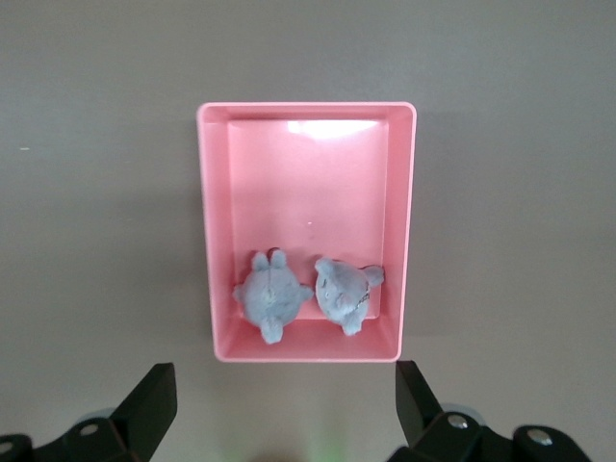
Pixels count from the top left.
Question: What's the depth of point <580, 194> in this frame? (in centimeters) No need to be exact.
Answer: Approximately 52 cm.

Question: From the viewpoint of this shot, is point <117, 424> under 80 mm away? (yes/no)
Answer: No.

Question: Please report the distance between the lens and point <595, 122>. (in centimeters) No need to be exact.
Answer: Approximately 50 cm.

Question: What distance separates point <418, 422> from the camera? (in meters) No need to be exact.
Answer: Approximately 0.12 m.

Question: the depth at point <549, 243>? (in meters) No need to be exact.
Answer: Approximately 0.54 m.

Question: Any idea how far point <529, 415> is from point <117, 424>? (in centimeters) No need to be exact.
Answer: Approximately 70 cm.

